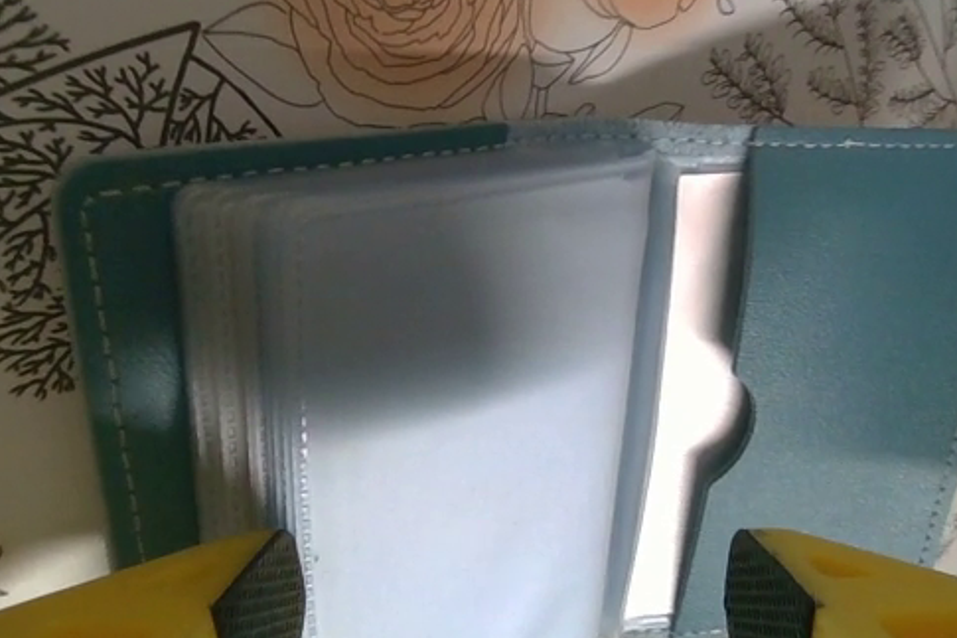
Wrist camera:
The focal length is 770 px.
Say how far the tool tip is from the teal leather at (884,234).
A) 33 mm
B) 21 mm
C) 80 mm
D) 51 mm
C
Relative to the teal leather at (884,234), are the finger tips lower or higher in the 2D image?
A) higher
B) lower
B
